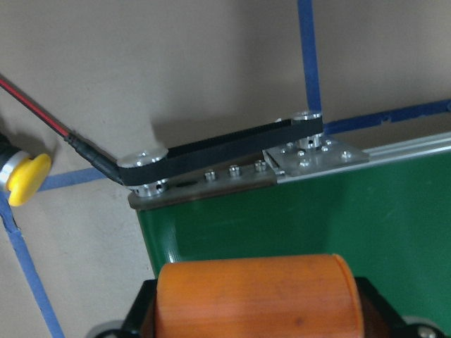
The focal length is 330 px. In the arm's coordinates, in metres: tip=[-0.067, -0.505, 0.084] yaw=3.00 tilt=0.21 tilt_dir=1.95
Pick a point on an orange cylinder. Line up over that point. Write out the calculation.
Orange cylinder: at (292, 296)
Spot straight below the gripper: (244, 255)
Error right in the image ≈ 0.011 m
Error up in the image ≈ 0.018 m, ignoring height (the point only appears below the landing spot because of the viewpoint)
Image right, in the arm's axes = (cos(yaw), sin(yaw)) = (cos(3.00), sin(3.00)) = (-0.990, 0.141)
Image up, in the arm's axes = (-sin(yaw), cos(yaw)) = (-0.141, -0.990)
Move = error right * image right + error up * image up = 0.011 * (-0.990, 0.141) + 0.018 * (-0.141, -0.990) = (-0.013, -0.016) m
Target = tip + move = (-0.067, -0.505) + (-0.013, -0.016) = (-0.080, -0.521) m
Distance to move = sqrt((-0.013)^2 + (-0.016)^2) = 0.021 m
Lined up before the move (within 0.02 m)? 0.021 >= 0.02, so no
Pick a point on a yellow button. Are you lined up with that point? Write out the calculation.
Yellow button: at (29, 175)
Spot straight below the gripper: (244, 255)
Error right in the image ≈ -0.129 m
Error up in the image ≈ 0.042 m
Image right, in the arm's axes = (cos(yaw), sin(yaw)) = (cos(3.00), sin(3.00)) = (-0.990, 0.141)
Image up, in the arm's axes = (-sin(yaw), cos(yaw)) = (-0.141, -0.990)
Move = error right * image right + error up * image up = -0.129 * (-0.990, 0.141) + 0.042 * (-0.141, -0.990) = (0.122, -0.060) m
Target = tip + move = (-0.067, -0.505) + (0.122, -0.060) = (0.055, -0.565) m
Distance to move = sqrt(0.122^2 + (-0.060)^2) = 0.136 m
Lined up (within 0.02 m)? 0.136 >= 0.02, so no
